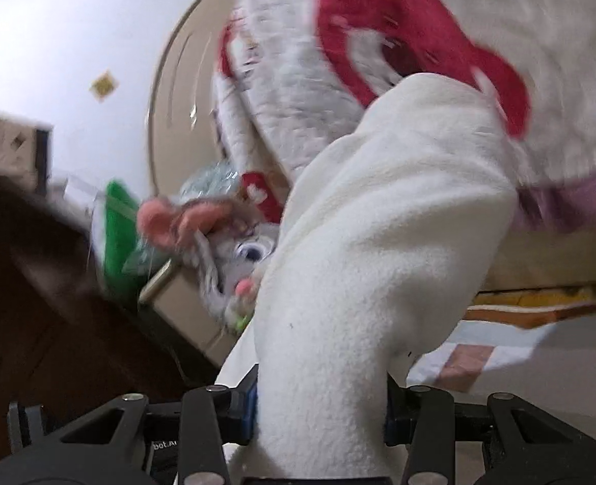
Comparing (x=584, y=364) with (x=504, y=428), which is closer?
(x=504, y=428)

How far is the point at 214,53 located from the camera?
1054 millimetres

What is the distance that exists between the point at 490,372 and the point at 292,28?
442 millimetres

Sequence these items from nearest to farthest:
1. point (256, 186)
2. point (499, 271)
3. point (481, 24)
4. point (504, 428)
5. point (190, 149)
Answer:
point (504, 428), point (481, 24), point (499, 271), point (256, 186), point (190, 149)

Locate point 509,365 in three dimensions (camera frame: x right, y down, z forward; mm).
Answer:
(217, 122, 330)

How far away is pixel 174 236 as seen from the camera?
0.606 m

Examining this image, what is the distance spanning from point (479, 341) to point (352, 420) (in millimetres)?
383

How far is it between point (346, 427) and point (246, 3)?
1.752ft

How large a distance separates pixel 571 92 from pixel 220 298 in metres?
0.528

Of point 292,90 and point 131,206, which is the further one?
point 131,206

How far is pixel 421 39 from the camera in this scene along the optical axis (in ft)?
0.884

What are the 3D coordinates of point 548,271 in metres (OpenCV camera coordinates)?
(0.275, 0.025, 0.352)

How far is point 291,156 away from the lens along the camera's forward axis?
0.532m

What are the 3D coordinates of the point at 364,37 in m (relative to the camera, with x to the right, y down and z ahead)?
(0.059, -0.195, 0.318)

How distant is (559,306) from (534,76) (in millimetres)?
248

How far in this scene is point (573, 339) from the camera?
27.8 centimetres

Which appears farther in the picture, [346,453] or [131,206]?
[131,206]

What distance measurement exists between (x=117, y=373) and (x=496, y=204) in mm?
480

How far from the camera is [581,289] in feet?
1.032

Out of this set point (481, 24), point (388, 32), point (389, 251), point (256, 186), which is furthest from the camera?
point (256, 186)

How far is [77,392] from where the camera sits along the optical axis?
410 millimetres

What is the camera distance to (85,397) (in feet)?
1.351

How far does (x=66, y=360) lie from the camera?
414 mm
